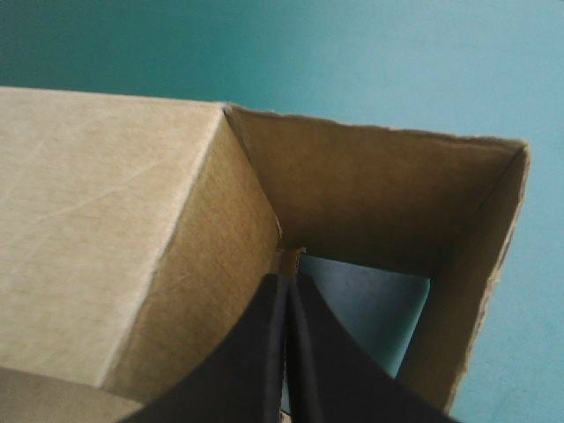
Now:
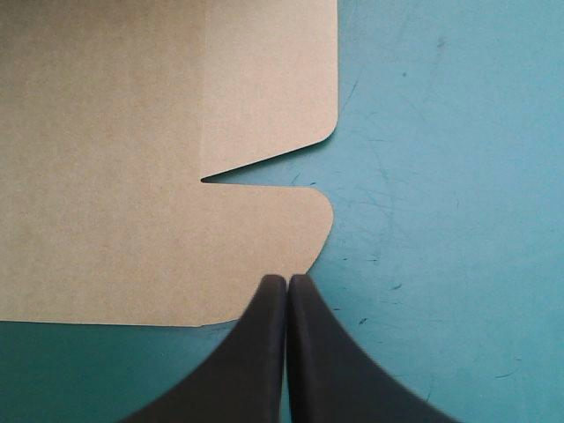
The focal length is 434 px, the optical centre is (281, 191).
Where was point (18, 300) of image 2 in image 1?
out of view
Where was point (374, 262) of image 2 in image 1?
out of view
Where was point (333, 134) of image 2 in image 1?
out of view
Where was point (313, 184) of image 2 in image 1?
out of view
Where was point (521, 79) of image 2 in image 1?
out of view
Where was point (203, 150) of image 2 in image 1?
out of view
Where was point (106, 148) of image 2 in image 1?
out of view
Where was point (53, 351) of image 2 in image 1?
out of view
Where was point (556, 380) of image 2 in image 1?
out of view
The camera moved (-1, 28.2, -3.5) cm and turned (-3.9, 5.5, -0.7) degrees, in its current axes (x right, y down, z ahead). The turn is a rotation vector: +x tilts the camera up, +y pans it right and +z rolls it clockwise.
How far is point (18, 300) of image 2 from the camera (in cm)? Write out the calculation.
Match in image 1: out of view, so can't triangulate
Depth ≈ 31.2 cm
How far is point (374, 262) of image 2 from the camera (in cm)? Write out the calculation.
Match in image 1: out of view, so can't triangulate
Depth ≈ 30.4 cm
